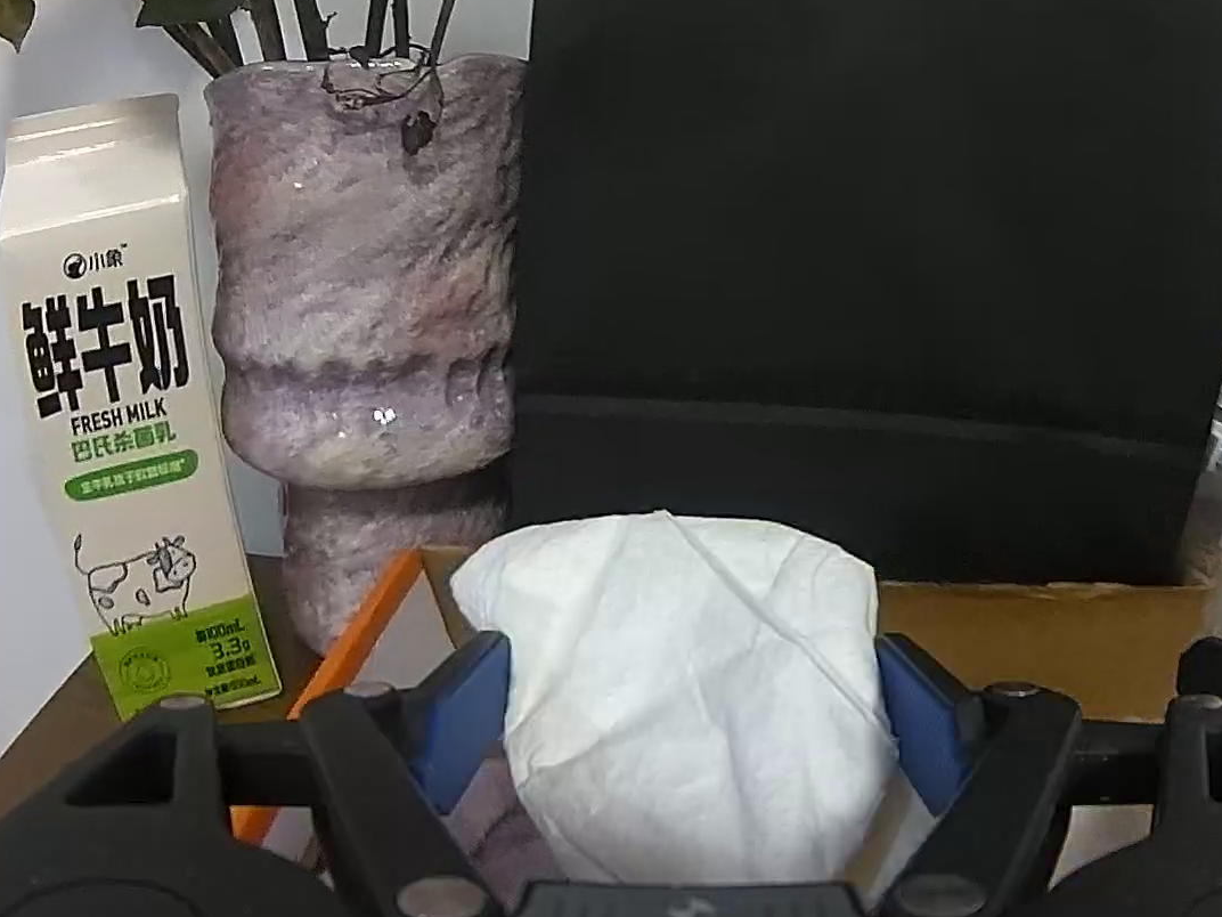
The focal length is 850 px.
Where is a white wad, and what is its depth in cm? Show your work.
Location: (700, 687)
Opposite edges: (505, 721), (879, 680)
Size in the image = √((879 − 505)² + (721 − 680)²) = 376 px
Actual size ≈ 6.3 cm
Distance = focal length × actual size / size in the image = 850 × 6.3 / 376 = 14.2 cm
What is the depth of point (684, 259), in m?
0.269
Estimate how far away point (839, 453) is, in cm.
28.7
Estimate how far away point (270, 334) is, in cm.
25.8
